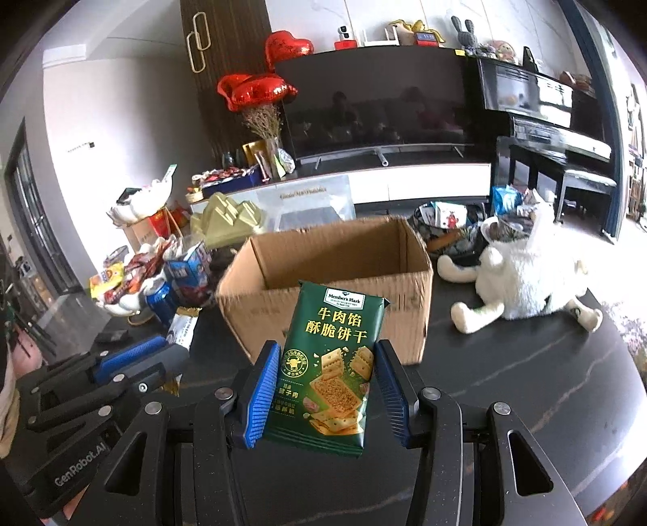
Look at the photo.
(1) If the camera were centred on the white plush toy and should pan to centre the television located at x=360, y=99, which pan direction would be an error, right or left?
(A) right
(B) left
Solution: A
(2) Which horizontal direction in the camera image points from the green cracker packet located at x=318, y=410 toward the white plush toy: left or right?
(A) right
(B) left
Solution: A
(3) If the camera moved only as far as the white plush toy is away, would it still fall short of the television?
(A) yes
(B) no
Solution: A
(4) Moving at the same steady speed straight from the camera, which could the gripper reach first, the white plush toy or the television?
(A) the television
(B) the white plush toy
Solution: B
